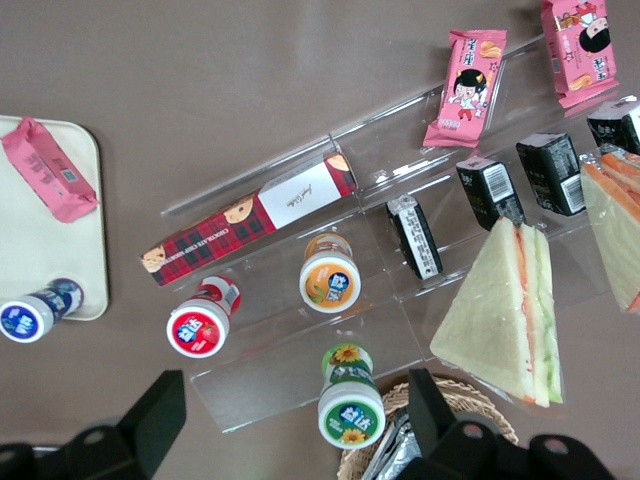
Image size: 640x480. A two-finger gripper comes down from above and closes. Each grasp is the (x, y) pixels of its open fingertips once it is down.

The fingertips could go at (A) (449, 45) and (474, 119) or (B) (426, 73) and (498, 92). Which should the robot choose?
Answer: B

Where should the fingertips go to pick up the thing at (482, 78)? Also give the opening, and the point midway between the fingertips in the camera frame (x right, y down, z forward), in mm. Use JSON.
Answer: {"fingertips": [[424, 85], [496, 99]], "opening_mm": 82, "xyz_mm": [151, -163, 423]}

